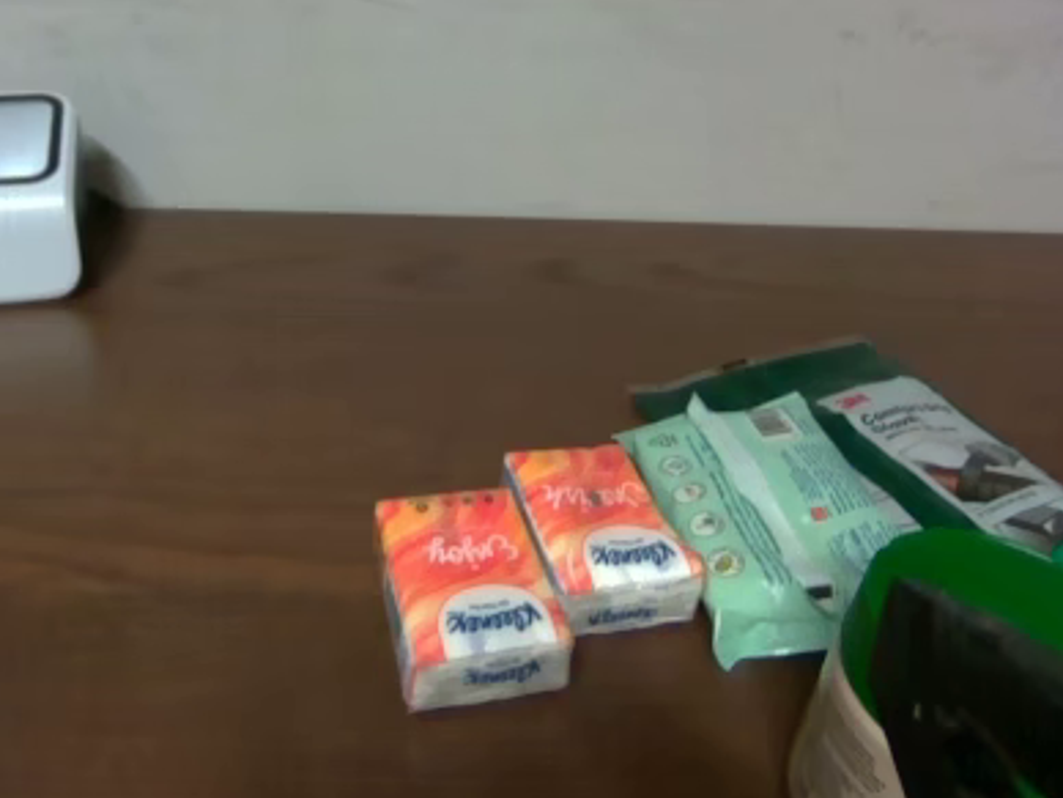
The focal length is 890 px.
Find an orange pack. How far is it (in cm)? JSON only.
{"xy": [480, 629], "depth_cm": 27.6}
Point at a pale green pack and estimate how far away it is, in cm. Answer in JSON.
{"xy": [765, 503], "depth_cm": 33.1}
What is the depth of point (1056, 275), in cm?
57.0
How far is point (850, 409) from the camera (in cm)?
40.2
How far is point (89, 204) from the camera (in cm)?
62.6
